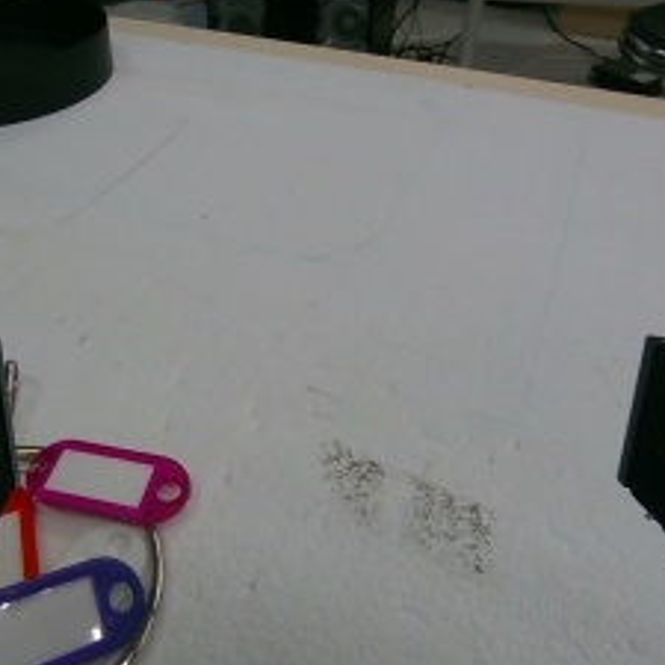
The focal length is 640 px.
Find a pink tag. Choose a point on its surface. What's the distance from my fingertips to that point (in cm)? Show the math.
Where the fingertips would meet: pixel (297, 385), depth ≈ 11.2 cm
Pink tag: pixel (116, 483), depth ≈ 18.4 cm
Ahead = object depth - fingertip depth = 18.4 - 11.2 = 7.2 cm
Right of the fingertips ≈ -4.6 cm
Down from the fingertips ≈ 3.3 cm
Total distance = sqrt(ahead^2 + right^2 + down^2) = sqrt(7.2^2 + (-4.6)^2 + 3.3^2) = 9.2 cm
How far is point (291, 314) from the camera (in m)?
0.241
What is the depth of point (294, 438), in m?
0.199
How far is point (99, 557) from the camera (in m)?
0.158
